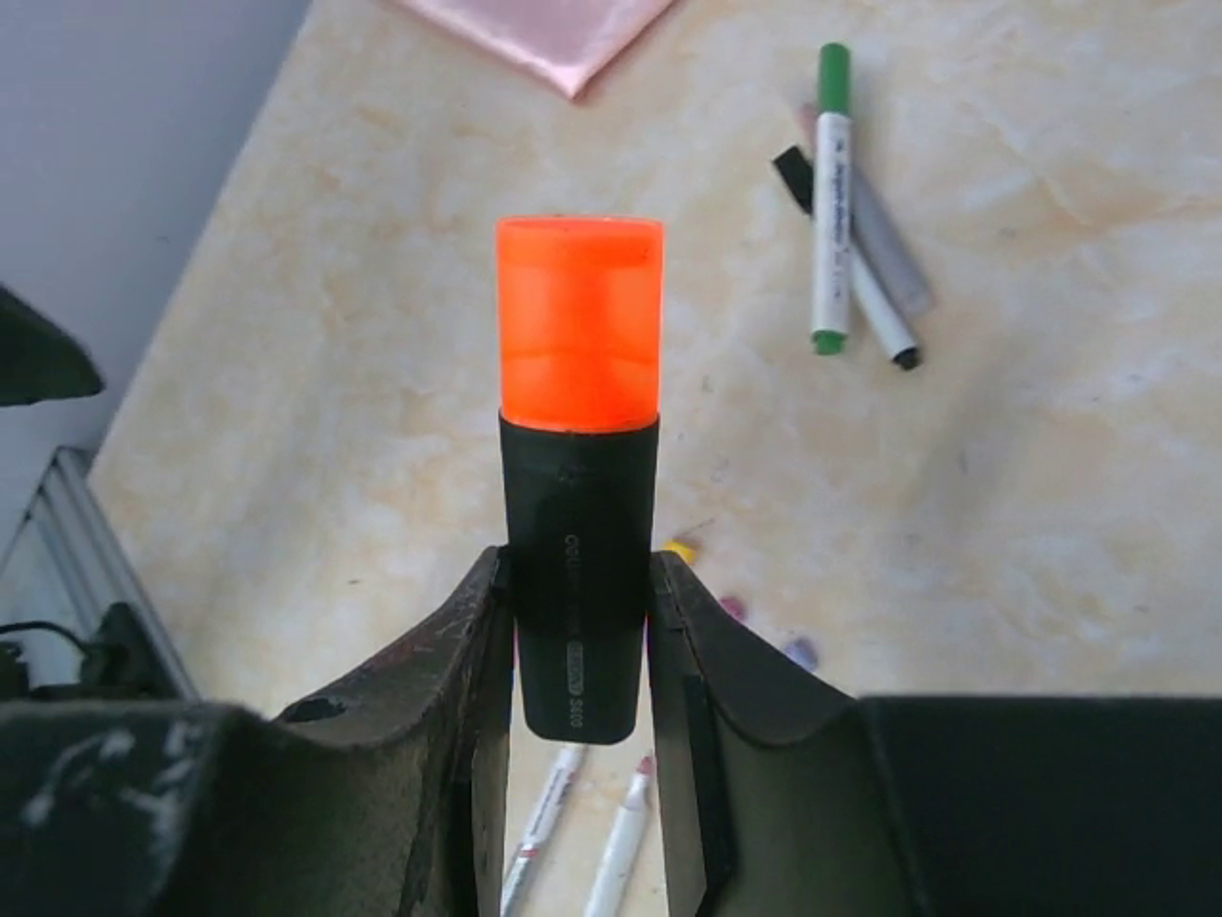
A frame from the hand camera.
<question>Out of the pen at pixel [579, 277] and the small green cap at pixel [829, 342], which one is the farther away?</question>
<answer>small green cap</answer>
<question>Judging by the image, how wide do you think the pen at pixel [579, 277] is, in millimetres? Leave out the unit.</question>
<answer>26</answer>
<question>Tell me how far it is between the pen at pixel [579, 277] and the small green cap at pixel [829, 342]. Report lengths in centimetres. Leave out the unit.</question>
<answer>18.2</answer>
